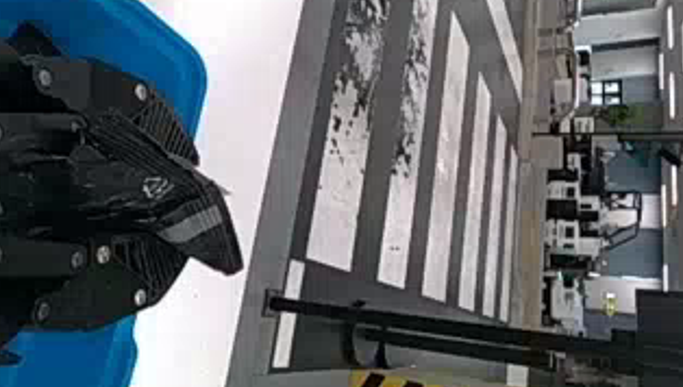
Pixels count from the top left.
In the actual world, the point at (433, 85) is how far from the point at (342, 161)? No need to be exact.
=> 141cm
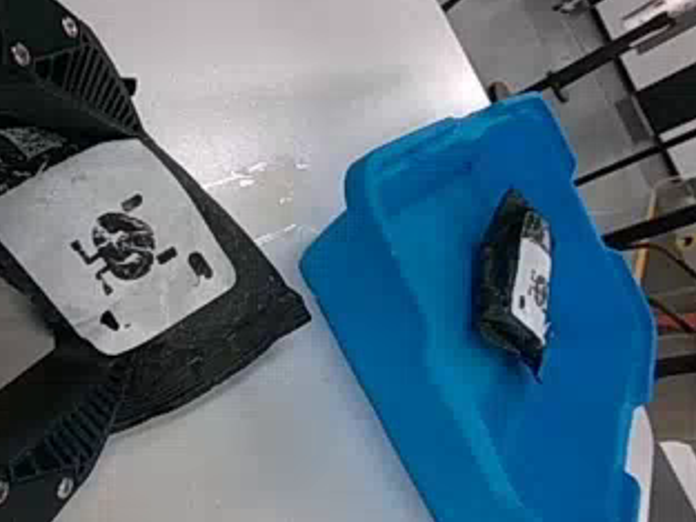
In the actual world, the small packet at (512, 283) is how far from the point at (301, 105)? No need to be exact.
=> 19cm
